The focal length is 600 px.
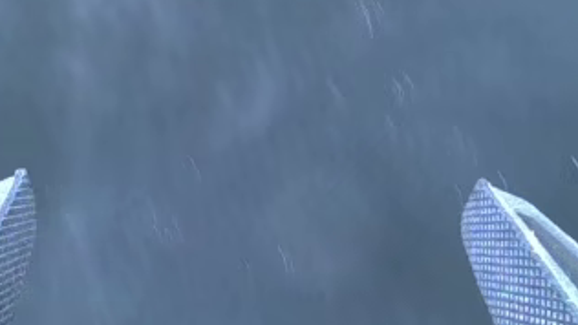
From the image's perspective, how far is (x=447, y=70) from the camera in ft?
1.17

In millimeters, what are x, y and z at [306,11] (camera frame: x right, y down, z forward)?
(9, -88, 368)

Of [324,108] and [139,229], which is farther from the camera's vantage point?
[324,108]

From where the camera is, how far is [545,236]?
113 millimetres

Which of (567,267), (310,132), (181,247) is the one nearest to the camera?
(567,267)

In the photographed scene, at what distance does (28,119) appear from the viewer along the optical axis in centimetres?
32.7

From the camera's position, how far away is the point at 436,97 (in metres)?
0.35

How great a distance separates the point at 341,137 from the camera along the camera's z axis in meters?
0.34

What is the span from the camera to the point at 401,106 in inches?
13.58

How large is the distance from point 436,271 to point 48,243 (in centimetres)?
20.0

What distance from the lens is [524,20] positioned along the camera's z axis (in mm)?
374

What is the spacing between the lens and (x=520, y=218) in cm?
11.9

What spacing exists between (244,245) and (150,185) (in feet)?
0.20

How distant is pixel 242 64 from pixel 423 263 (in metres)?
0.15

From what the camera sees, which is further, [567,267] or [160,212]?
[160,212]

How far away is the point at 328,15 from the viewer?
367 millimetres

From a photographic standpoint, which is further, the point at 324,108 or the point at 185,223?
the point at 324,108

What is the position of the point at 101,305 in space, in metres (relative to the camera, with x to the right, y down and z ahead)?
(-0.094, 0.072, 0.285)

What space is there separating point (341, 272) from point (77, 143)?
6.31 inches

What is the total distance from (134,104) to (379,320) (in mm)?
178

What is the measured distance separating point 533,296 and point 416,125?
23.5 cm

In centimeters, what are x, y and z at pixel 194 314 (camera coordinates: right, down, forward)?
(-4.7, 7.6, 28.7)

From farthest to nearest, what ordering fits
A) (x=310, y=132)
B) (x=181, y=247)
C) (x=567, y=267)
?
(x=310, y=132), (x=181, y=247), (x=567, y=267)
